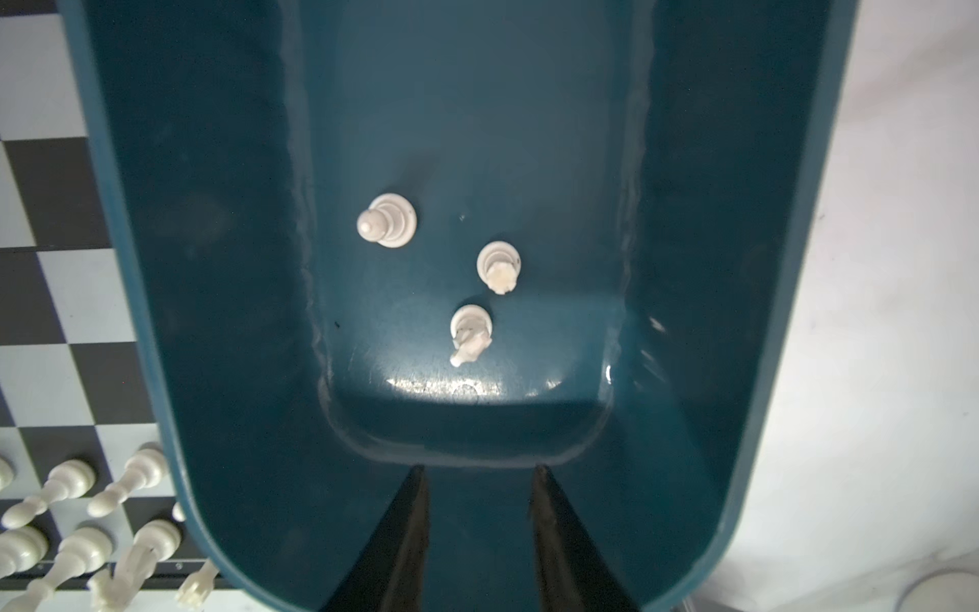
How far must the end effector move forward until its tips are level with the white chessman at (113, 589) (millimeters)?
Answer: 12 mm
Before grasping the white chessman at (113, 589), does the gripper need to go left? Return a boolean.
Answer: true
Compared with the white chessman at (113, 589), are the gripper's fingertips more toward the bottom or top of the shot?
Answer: top
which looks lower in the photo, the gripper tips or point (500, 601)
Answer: point (500, 601)
